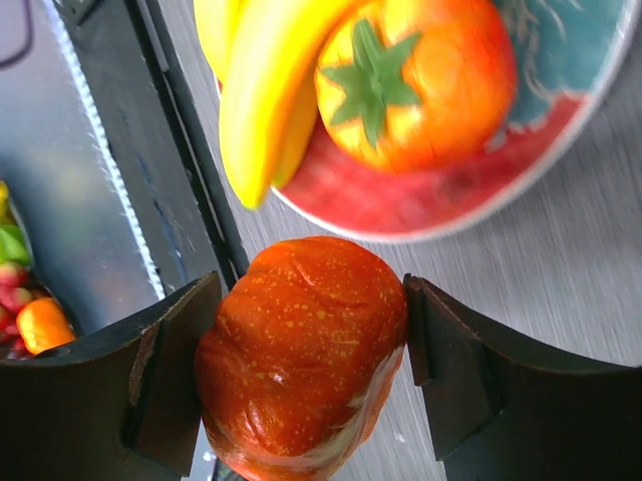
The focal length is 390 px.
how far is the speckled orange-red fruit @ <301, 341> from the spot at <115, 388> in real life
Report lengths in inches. Approximately 1.7 inches.
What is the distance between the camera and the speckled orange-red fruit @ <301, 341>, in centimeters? Approximately 10.0 centimeters.
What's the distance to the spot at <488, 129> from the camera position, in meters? Approximately 0.139 meters.
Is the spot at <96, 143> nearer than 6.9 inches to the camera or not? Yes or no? No.
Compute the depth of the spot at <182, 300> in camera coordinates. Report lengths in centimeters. Approximately 11.7 centimeters.
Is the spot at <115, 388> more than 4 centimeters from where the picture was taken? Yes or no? Yes.
